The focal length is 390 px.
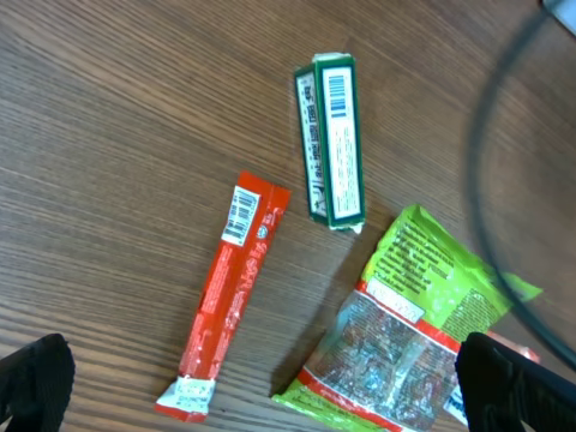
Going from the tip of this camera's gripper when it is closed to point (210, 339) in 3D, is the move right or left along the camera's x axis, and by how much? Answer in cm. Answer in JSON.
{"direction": "left", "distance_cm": 4.1}

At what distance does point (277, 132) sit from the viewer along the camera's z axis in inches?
9.44

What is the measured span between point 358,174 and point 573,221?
270mm

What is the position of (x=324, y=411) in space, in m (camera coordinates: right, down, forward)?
(0.025, 0.135, 0.270)

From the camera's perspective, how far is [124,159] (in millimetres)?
206

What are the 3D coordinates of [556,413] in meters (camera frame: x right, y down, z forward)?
(0.045, 0.033, 0.067)

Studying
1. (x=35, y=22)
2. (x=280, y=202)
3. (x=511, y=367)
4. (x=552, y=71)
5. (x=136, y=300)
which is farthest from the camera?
(x=552, y=71)

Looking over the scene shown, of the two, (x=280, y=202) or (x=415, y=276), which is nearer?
(x=280, y=202)

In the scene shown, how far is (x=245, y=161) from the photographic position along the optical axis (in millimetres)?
234

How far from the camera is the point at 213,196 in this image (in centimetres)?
22.9

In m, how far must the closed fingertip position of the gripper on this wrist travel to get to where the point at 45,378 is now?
0.049

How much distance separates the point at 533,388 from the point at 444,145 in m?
0.250

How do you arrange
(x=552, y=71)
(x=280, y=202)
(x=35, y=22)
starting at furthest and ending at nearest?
(x=552, y=71), (x=280, y=202), (x=35, y=22)

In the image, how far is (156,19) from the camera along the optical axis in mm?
202

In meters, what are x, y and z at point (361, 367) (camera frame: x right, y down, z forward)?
(0.050, 0.104, 0.268)

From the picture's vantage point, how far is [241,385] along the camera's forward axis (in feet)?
0.843

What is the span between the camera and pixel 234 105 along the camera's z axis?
0.226 m

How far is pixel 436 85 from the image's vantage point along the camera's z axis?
0.934 feet

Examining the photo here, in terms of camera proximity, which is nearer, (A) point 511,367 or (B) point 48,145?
(A) point 511,367

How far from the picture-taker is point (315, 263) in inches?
10.45

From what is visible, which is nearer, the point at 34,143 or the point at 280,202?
the point at 34,143

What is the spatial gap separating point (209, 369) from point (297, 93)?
17.7 cm

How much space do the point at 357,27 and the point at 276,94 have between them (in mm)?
71

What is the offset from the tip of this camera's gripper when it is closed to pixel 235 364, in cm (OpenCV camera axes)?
(-2.8, 6.3, 15.8)

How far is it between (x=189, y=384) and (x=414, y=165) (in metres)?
0.212

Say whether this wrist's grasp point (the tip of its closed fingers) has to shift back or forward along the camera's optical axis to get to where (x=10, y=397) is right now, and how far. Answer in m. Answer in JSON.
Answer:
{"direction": "back", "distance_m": 0.024}

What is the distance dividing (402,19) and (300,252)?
0.560 ft
